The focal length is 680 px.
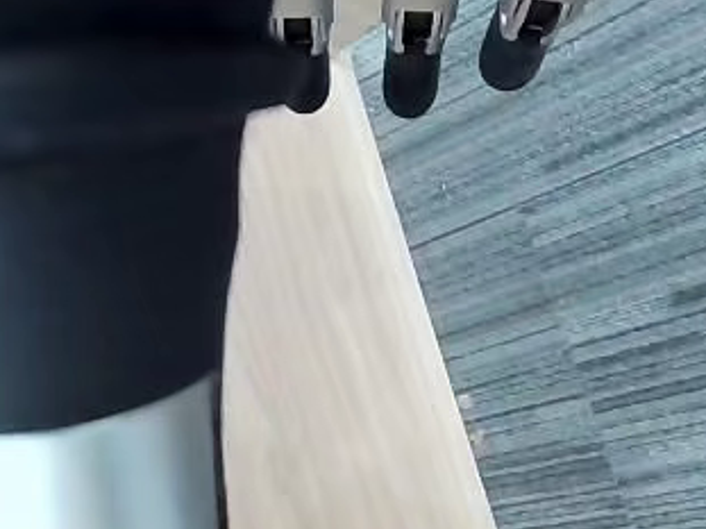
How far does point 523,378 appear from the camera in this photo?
2.084 feet

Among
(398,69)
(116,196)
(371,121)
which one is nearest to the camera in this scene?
(116,196)

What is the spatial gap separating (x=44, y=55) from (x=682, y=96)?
2.001 feet

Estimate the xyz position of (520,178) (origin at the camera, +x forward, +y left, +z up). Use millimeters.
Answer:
(635, -151, 79)

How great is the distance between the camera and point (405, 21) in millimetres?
177

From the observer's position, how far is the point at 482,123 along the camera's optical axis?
2.137ft

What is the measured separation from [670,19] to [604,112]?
0.09 meters

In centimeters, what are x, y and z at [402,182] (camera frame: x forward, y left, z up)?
(68.9, -4.8, 8.2)

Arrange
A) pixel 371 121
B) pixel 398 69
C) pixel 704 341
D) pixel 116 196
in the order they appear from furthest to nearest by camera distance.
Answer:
pixel 371 121 > pixel 704 341 > pixel 398 69 > pixel 116 196

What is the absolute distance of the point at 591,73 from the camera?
606 millimetres

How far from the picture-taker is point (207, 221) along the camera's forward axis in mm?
64

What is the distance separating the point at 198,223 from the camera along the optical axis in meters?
0.06

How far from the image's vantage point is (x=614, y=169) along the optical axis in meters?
0.60

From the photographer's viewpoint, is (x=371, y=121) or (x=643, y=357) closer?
(x=643, y=357)

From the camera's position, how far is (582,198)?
0.61 m

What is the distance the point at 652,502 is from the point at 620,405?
0.08 metres

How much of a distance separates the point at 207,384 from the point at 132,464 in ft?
0.04

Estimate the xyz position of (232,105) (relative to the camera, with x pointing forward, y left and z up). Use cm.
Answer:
(6.1, 1.1, 1.4)

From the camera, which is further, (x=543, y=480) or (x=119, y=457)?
(x=543, y=480)

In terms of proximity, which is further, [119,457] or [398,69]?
[398,69]

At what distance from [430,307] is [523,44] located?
0.52 metres

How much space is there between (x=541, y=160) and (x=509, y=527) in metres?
0.34

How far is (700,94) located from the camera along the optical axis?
22.34 inches
